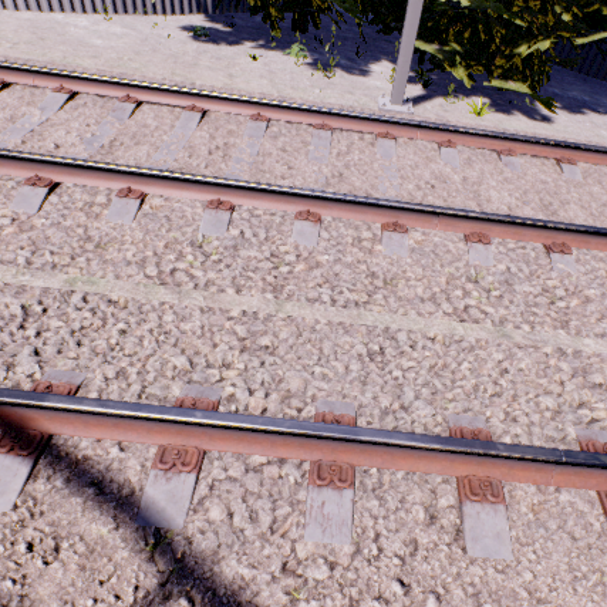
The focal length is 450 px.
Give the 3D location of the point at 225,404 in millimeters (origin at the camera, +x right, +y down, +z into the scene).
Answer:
(-435, 582, 2623)

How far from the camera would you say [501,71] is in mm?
7892

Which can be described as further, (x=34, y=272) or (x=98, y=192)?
(x=98, y=192)

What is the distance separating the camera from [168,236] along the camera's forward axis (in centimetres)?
392

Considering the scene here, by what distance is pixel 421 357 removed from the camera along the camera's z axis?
3.10 meters

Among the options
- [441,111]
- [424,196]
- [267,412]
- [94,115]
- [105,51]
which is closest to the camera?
[267,412]

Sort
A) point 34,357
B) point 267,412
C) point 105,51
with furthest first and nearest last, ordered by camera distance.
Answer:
point 105,51, point 34,357, point 267,412

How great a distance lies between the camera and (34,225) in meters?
3.92

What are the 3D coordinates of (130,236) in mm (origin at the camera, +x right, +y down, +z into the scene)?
(-1393, -535, 3882)

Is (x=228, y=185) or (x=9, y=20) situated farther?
(x=9, y=20)

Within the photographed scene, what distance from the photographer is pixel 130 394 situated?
264 cm

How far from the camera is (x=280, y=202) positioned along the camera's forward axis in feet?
13.7

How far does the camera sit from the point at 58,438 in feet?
7.96

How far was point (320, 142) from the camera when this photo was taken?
5.46 metres

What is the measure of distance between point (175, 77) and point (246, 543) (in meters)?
6.96

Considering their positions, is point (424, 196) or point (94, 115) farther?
point (94, 115)

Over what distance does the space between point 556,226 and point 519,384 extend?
1877mm

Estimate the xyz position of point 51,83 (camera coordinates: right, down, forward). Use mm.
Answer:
(-2959, -2608, 5843)

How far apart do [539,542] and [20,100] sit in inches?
261

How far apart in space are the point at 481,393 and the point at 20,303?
3152 mm

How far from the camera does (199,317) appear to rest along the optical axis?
3298 mm

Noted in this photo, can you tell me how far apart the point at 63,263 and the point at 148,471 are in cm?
207

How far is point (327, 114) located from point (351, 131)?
0.37m
